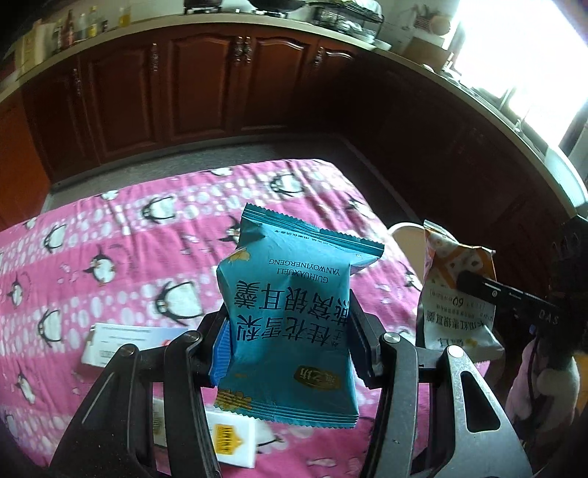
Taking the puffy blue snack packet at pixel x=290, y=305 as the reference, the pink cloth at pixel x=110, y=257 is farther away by 11.9 centimeters.
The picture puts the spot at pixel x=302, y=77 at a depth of 104.3 centimeters.
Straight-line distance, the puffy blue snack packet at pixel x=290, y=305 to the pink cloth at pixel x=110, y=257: 25.4 centimeters.
